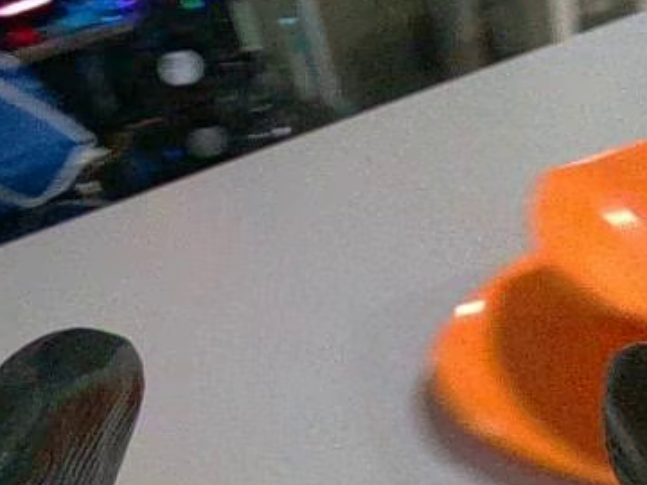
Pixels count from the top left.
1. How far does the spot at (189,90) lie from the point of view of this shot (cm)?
101.9cm
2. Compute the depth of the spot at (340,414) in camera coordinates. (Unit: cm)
34.7cm
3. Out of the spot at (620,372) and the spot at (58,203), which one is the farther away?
the spot at (58,203)
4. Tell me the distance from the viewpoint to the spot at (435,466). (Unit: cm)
30.0cm
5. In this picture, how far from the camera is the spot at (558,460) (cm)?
27.5cm
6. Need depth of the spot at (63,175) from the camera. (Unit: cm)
84.8cm
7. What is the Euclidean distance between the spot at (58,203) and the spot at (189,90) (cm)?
26.5cm
